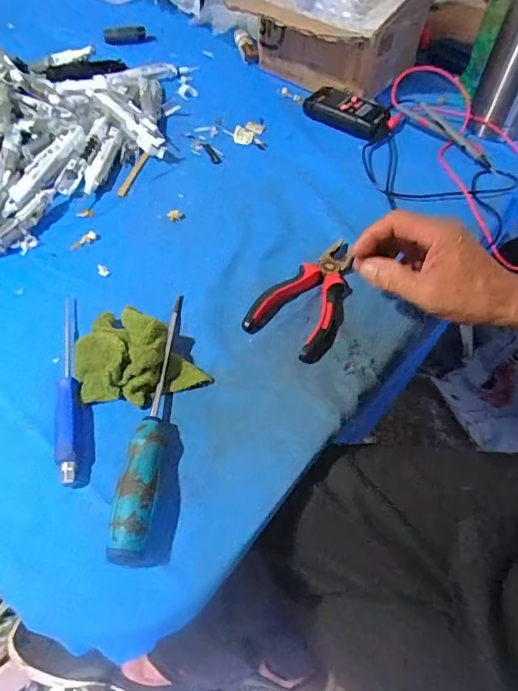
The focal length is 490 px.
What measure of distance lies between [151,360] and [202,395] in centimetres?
5.5

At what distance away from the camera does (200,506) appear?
37.2 cm

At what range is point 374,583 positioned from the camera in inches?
16.01

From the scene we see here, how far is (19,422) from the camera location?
15.69 inches

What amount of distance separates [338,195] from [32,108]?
1.401 ft

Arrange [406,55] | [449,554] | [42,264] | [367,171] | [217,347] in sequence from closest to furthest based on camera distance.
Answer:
[449,554]
[217,347]
[42,264]
[367,171]
[406,55]

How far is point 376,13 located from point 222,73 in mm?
236

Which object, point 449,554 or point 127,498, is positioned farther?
point 449,554

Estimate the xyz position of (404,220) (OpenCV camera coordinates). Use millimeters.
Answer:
(120, -104, 405)

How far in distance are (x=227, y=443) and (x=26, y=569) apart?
16.6cm

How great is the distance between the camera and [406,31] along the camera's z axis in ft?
2.252

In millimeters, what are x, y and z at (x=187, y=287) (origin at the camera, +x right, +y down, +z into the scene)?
(-72, -59, 493)

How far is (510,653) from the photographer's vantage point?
13.47 inches

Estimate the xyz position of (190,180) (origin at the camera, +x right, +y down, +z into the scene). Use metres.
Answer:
(-0.083, -0.202, 0.597)

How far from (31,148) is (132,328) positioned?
34.8 cm

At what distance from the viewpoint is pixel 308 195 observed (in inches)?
22.81

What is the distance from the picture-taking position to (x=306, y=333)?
466mm

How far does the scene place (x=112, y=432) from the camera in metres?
0.399

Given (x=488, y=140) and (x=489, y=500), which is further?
(x=488, y=140)

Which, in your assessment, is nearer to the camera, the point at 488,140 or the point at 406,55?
the point at 488,140

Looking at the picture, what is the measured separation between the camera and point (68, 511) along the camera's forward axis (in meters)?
0.356

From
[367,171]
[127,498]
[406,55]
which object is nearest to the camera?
[127,498]

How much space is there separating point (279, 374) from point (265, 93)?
1.615ft
